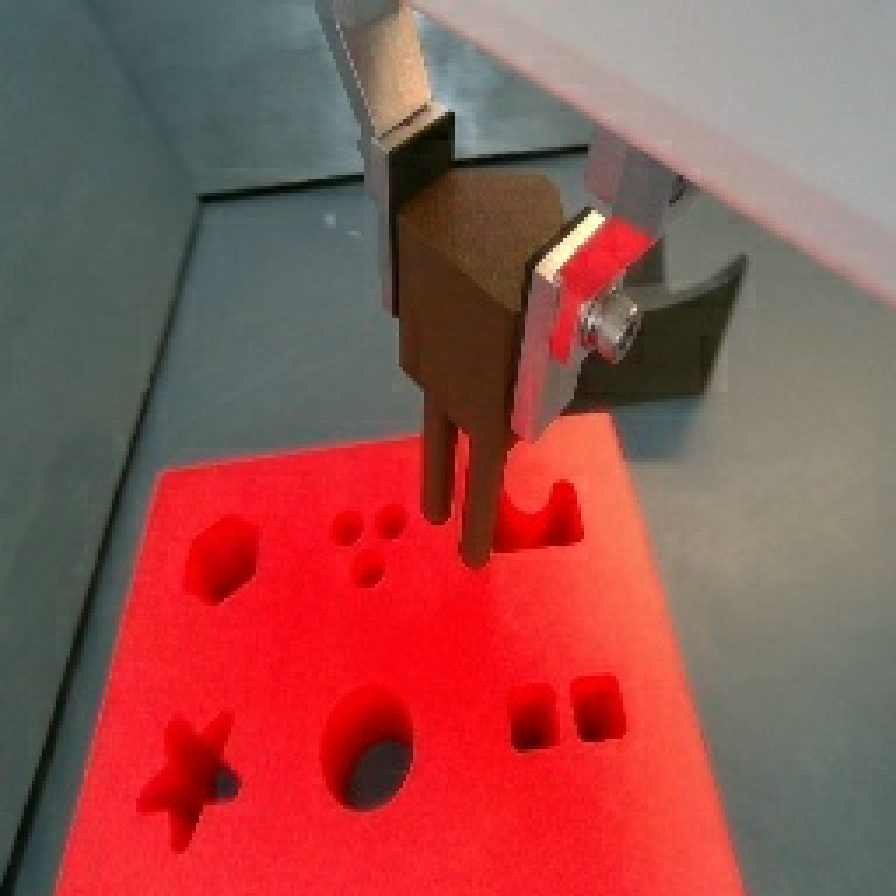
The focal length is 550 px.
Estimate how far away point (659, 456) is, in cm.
31.9
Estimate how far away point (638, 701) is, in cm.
20.3
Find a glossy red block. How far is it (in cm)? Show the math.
Position in the image: (292, 617)
Edge pixels: (117, 656), (677, 656)
Size in the image = 677 - 117 = 560 px
Actual size ~ 22.6 cm
Distance = focal length * actual size / size in the image = 550 * 22.6 / 560 = 22.2 cm
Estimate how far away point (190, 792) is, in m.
0.219
